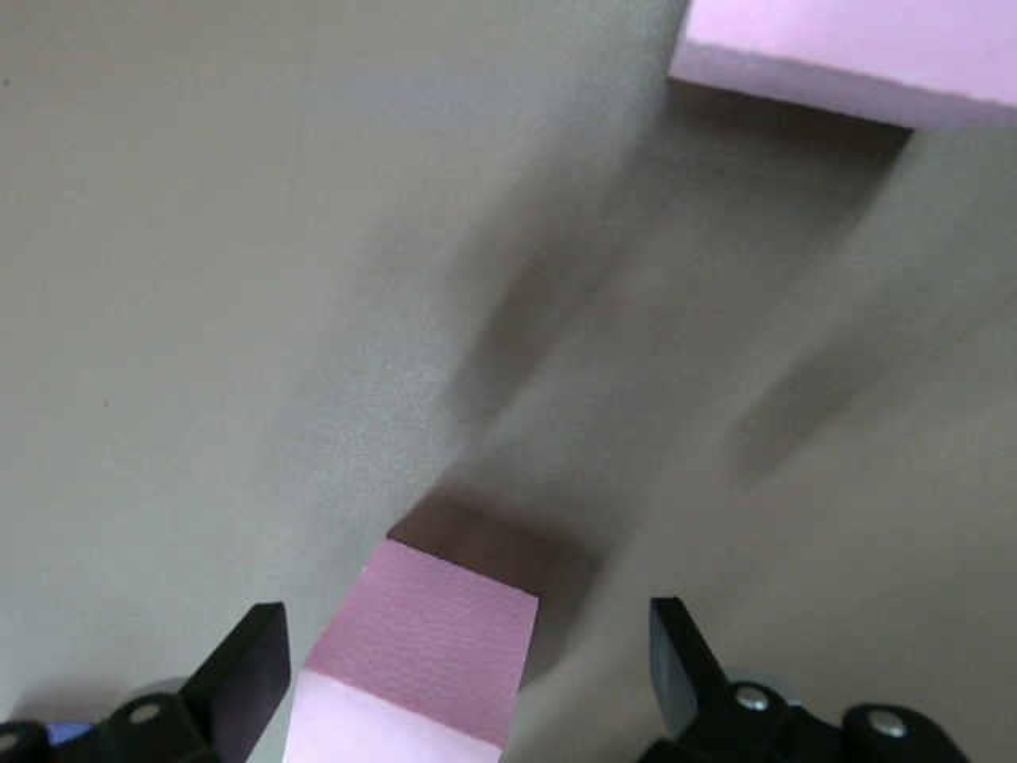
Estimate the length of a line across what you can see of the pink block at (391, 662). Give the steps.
True size ~ 6.0 cm
Edge pixels: (315, 645), (516, 691)
Size in pixels = sqrt((516 - 315)**2 + (691 - 645)**2) = 206 px
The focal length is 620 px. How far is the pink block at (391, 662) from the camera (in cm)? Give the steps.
Depth = focal length * true size / size in pixels = 620 * 6.0 / 206 = 18.1 cm
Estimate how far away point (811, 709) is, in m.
0.209
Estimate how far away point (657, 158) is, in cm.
15.2
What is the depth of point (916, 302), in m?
0.153
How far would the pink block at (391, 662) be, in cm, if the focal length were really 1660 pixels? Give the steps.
Depth = focal length * true size / size in pixels = 1660 * 6.0 / 206 = 48.3 cm
